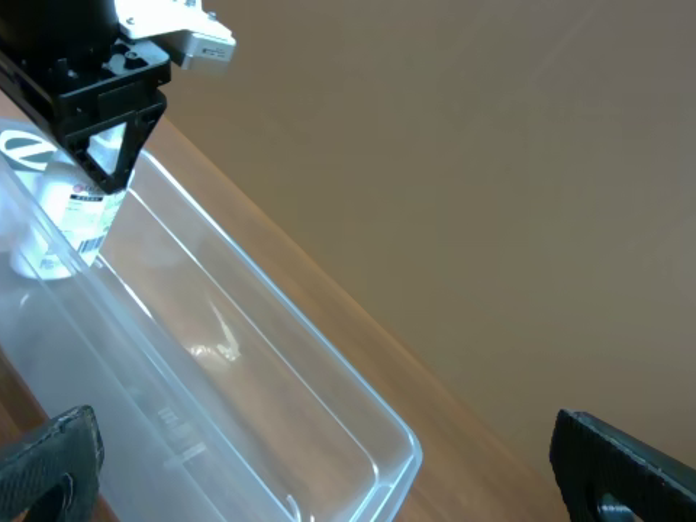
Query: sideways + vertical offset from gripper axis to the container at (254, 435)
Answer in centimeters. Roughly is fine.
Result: 6 centimeters left and 19 centimeters down.
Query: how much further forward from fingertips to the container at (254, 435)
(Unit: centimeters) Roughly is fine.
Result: 19 centimeters.
